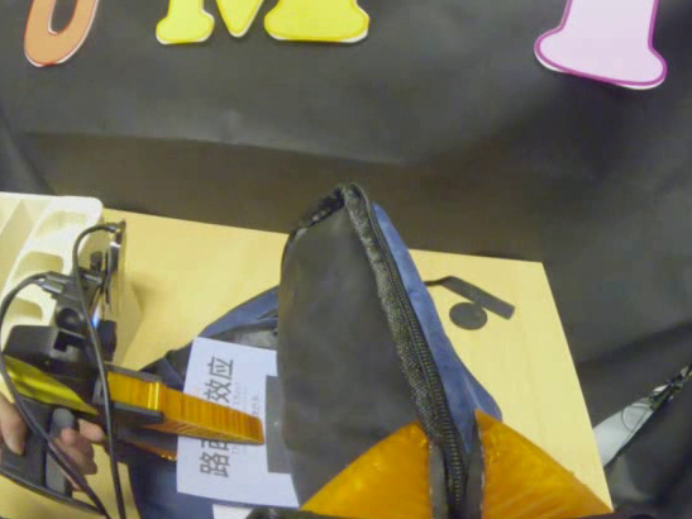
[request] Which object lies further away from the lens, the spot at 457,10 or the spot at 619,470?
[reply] spot at 619,470
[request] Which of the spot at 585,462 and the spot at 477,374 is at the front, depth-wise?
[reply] spot at 585,462
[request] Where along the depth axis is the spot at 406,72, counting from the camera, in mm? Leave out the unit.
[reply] 486
